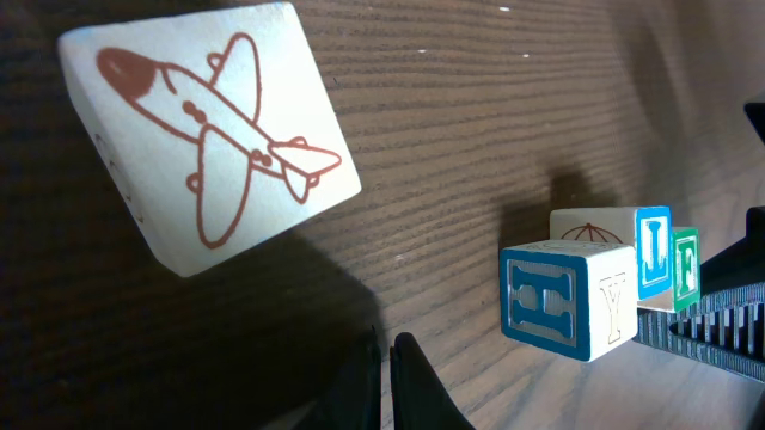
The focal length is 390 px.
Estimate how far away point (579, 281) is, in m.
0.106
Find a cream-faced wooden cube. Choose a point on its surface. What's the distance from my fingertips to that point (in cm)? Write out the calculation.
Where the fingertips would meet: pixel (381, 352), depth ≈ 9.5 cm
Cream-faced wooden cube: pixel (567, 278), depth ≈ 10.9 cm
Ahead = object depth − fingertip depth = 10.9 − 9.5 = 1.4 cm
Right of the fingertips ≈ 5.2 cm
Down from the fingertips ≈ -1.6 cm
Straight-line distance = √(ahead² + right² + down²) = √(1.4² + 5.2² + (-1.6)²) = 5.6 cm
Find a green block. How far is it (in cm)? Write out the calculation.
Location: (686, 243)
Edges: (686, 227), (686, 307)
Size in pixels = 307 − 227 = 80 px
Real size ≈ 3.1 cm
Distance from the camera = focal length × real size ÷ size in pixels = 390 × 3.1 ÷ 80 = 15.1 cm
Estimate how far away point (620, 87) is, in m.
0.183
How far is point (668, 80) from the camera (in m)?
0.218
